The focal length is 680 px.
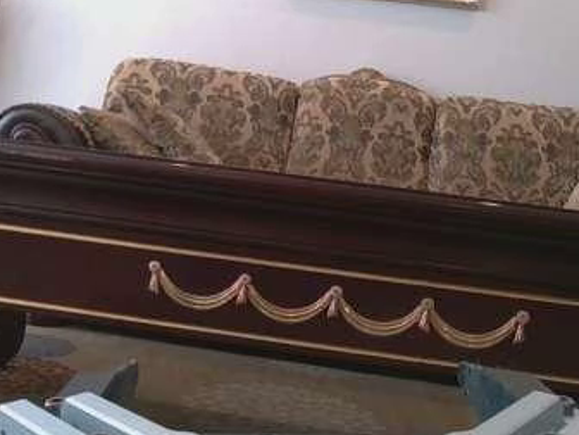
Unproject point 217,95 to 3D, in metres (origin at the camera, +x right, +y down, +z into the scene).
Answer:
(-0.276, -0.469, 2.600)

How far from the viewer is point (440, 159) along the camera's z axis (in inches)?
100.21

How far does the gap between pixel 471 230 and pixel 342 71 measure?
219.7 cm

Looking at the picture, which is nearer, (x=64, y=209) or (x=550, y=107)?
(x=64, y=209)

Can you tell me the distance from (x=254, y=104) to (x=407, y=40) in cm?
75.3

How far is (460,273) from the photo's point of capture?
79.4 centimetres

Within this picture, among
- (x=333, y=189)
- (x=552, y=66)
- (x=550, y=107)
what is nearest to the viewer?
(x=333, y=189)

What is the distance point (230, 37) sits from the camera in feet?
9.52

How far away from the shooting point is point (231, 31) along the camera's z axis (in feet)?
9.52

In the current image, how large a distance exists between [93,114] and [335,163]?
2.992ft

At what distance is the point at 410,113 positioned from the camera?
259.3 cm

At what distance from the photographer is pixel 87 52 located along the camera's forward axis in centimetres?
293.8

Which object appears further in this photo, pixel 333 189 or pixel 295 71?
pixel 295 71

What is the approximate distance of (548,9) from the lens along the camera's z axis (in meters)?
2.82

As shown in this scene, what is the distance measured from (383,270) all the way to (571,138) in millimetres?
1969

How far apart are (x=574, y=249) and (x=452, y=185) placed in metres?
1.71

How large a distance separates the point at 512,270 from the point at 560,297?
6.5 cm

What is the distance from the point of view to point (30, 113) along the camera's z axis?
80.03 inches

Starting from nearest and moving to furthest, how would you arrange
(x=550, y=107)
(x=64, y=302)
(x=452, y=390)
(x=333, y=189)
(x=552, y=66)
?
(x=333, y=189)
(x=64, y=302)
(x=452, y=390)
(x=550, y=107)
(x=552, y=66)

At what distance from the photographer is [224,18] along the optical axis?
9.523 ft

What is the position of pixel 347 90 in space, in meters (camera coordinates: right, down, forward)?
(0.222, -0.489, 2.619)

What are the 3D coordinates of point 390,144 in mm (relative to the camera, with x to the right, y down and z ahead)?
(378, -276, 2562)

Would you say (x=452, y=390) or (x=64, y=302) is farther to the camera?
(x=452, y=390)
